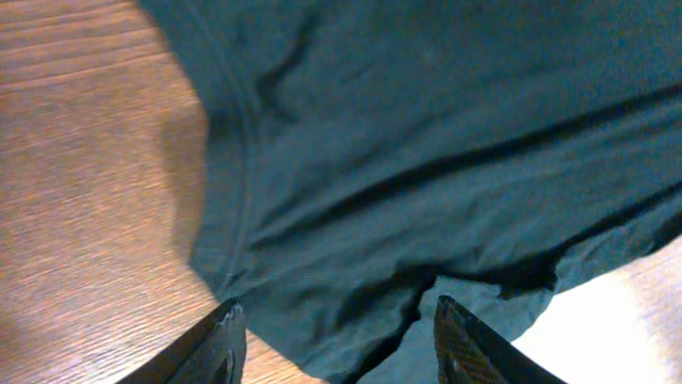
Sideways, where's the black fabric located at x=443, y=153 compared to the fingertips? Right 6.2 centimetres.
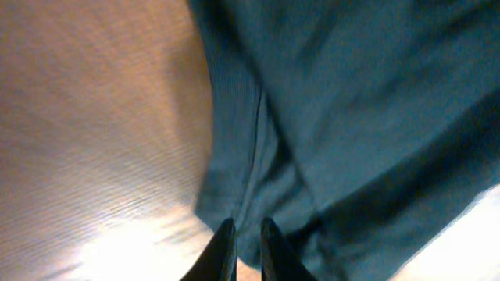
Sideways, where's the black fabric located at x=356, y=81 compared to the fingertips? Right 5.0 centimetres.
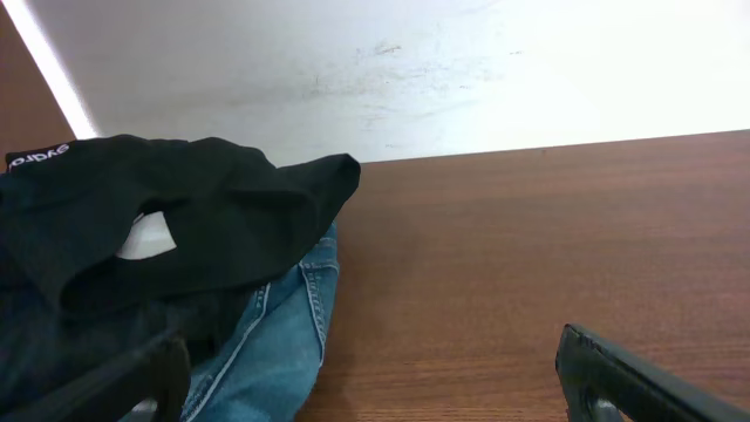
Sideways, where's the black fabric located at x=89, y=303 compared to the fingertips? Left 13.8 centimetres.
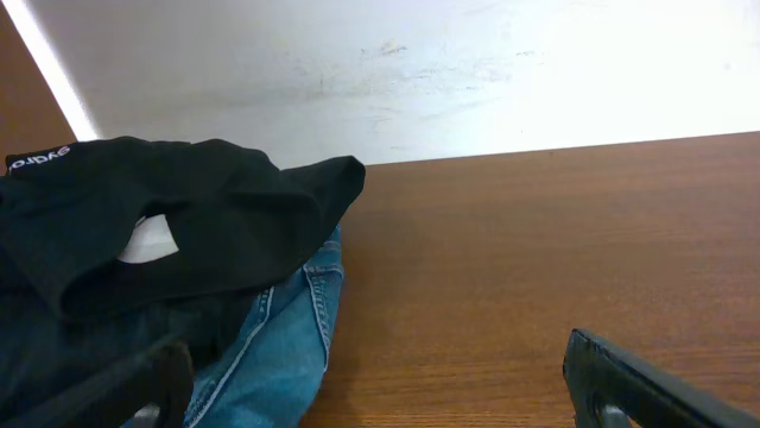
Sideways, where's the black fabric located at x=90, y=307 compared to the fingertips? Left 13.7 centimetres.
